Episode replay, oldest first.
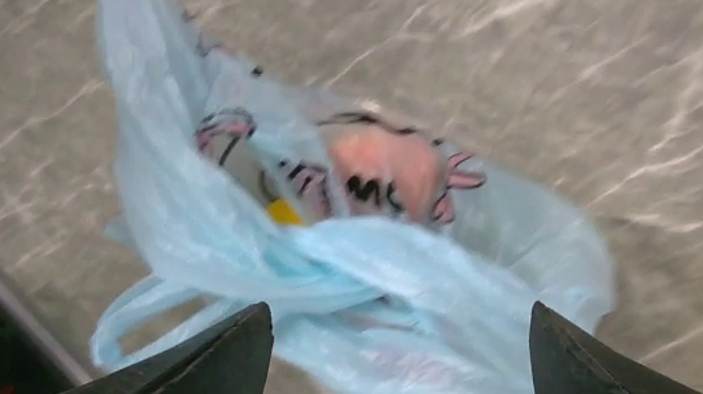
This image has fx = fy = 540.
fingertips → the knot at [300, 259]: 4.2 inches.
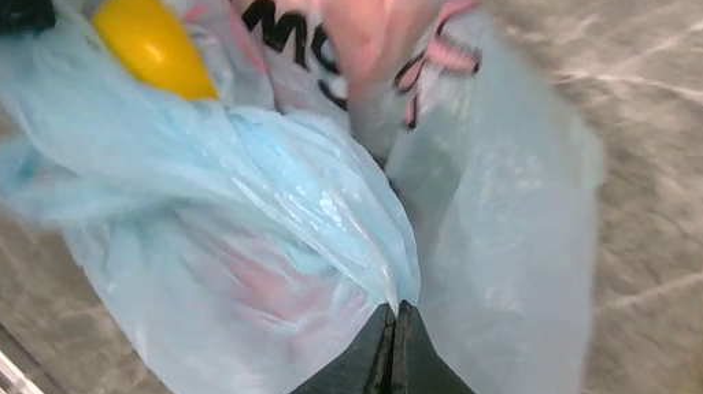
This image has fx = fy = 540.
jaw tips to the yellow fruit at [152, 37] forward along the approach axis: 3.6 inches.
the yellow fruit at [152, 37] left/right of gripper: Left.
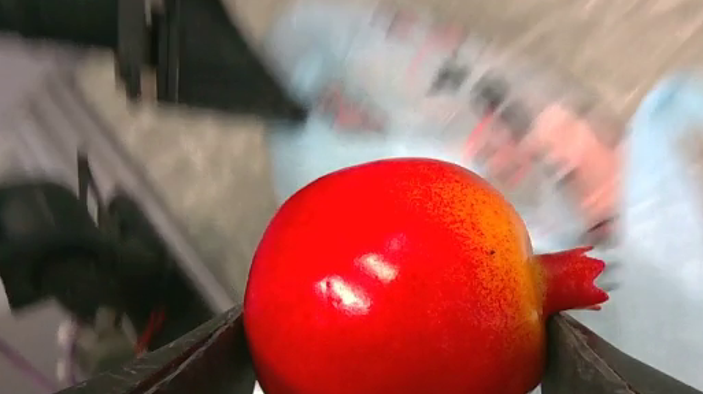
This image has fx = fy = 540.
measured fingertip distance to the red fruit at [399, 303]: 1.5 inches.
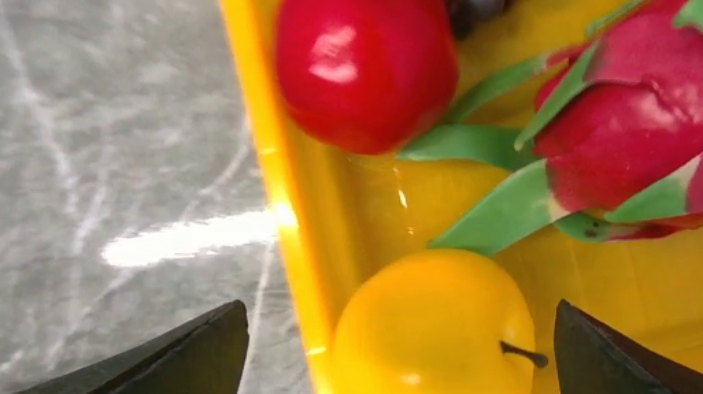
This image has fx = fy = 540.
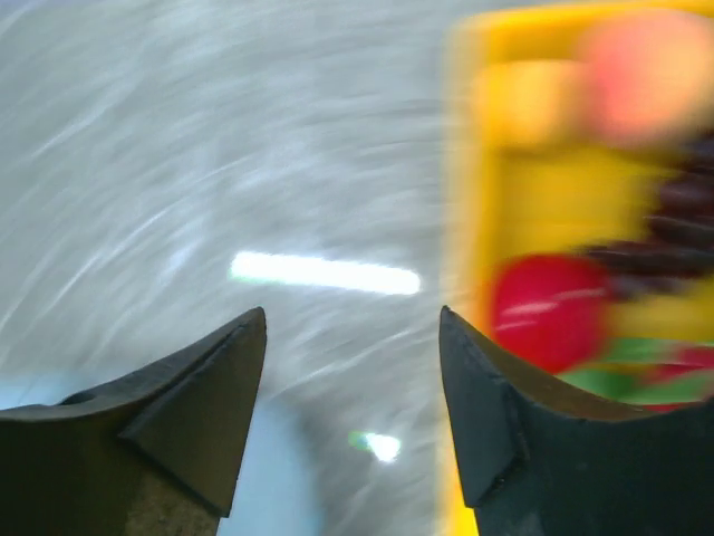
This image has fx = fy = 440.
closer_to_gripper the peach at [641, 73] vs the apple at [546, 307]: The apple.
